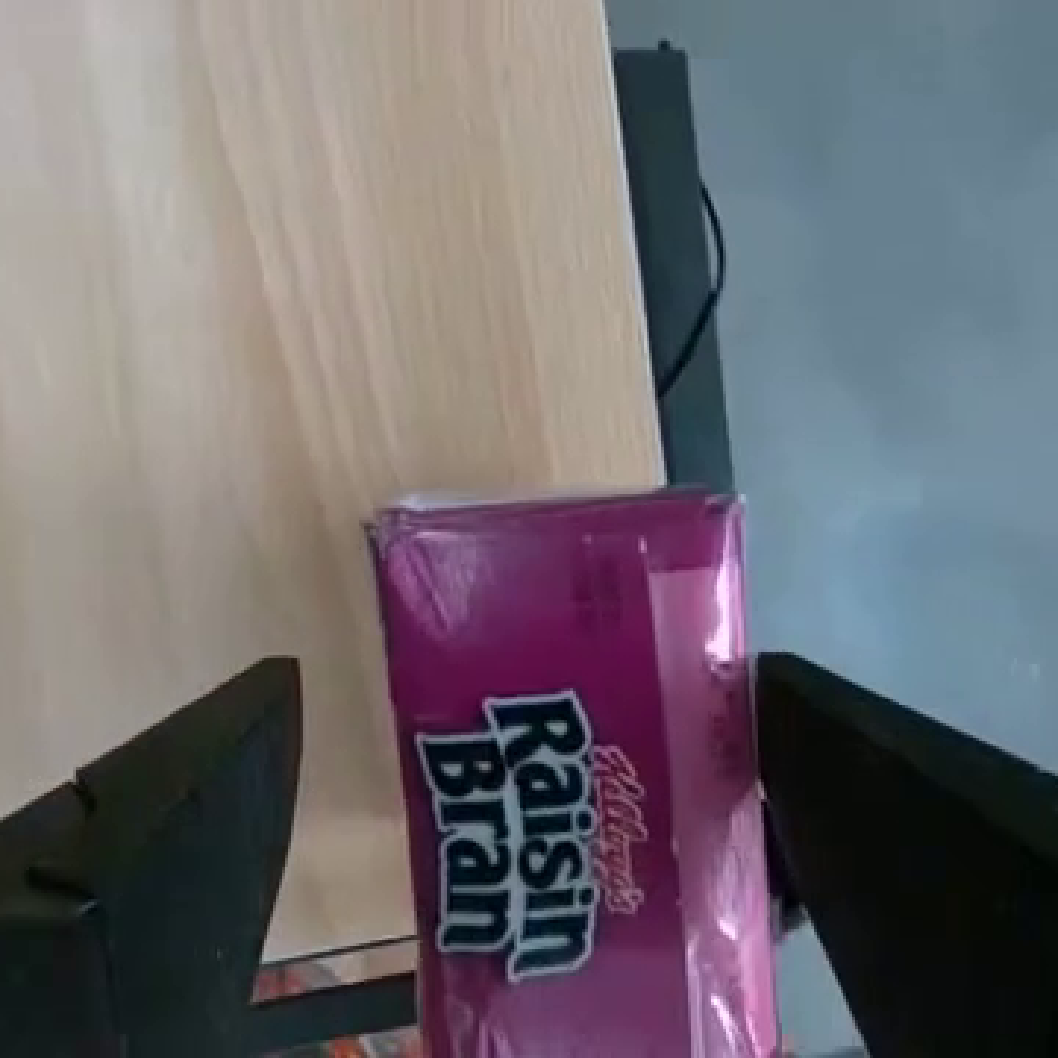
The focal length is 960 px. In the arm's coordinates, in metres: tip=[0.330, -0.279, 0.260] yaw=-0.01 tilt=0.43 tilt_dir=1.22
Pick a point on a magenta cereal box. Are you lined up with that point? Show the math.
Magenta cereal box: at (577, 768)
Where the gripper would land: (540, 691)
Offset right in the image ~ 0.002 m
Offset up in the image ~ -0.008 m
Image right, in the arm's axes = (cos(yaw), sin(yaw)) = (cos(-0.01), sin(-0.01)) = (1.000, -0.010)
Image up, in the arm's axes = (-sin(yaw), cos(yaw)) = (0.010, 1.000)
Move = offset right * image right + offset up * image up = 0.002 * (1.000, -0.010) + (-0.008) * (0.010, 1.000) = (0.002, -0.008) m
New position = tip + move = (0.330, -0.279) + (0.002, -0.008) = (0.332, -0.287) m
Distance to move = sqrt(0.002**2 + (-0.008)**2) = 0.008 m
Lined up (within 0.02 m)? 0.008 < 0.02, so yes
